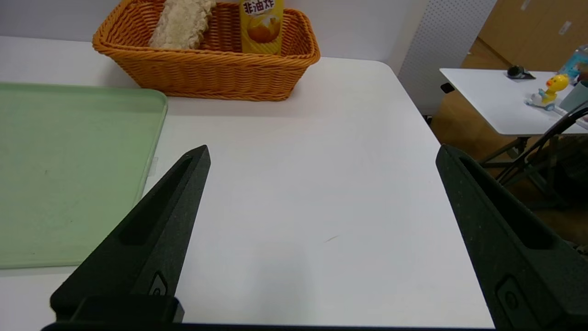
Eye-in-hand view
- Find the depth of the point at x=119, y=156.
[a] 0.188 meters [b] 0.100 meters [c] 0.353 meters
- c
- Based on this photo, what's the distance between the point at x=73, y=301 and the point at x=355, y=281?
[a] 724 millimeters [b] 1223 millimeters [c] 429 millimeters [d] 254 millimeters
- d
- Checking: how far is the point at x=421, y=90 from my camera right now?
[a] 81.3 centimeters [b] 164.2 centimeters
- b
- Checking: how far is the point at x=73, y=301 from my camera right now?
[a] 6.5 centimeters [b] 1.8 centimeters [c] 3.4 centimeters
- a
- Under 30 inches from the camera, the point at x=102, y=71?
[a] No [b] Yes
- b
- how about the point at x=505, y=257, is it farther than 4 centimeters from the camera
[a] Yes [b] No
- a
